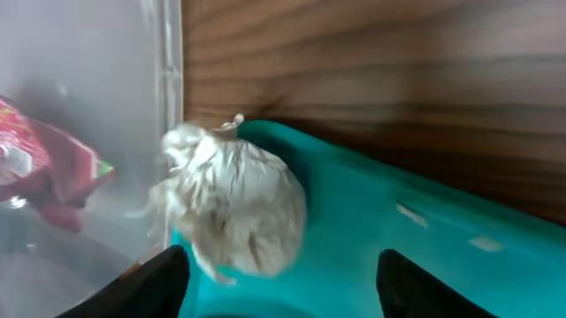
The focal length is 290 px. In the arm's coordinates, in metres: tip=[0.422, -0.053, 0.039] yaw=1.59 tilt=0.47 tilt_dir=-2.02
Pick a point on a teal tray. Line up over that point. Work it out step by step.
Teal tray: pixel (424, 238)
Going straight down, the gripper lands at: (309, 225)
Gap right in the picture ≈ 0.045 m
Gap up in the picture ≈ -0.002 m
Picture right, in the arm's axes = (cos(yaw), sin(yaw)) = (cos(1.59), sin(1.59)) = (-0.019, 1.000)
Picture up, in the arm's axes = (-sin(yaw), cos(yaw)) = (-1.000, -0.019)
Move = gap right × picture right + gap up × picture up = 0.045 × (-0.019, 1.000) + (-0.002) × (-1.000, -0.019) = (0.001, 0.045) m
Goal = tip + move = (0.422, -0.053) + (0.001, 0.045) = (0.423, -0.008) m
Distance to move = √(0.001² + 0.045²) = 0.045 m
Lined up to begin with (within 0.02 m)? 0.045 ≥ 0.02, so no
